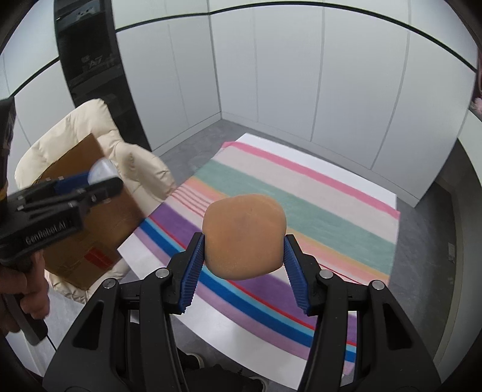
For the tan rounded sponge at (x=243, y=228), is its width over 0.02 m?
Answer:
yes
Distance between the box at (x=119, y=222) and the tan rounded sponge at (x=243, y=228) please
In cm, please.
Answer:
approximately 36.9 cm
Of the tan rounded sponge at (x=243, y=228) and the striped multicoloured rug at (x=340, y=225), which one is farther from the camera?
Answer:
the striped multicoloured rug
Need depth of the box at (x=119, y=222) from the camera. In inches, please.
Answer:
approximately 13.8 in
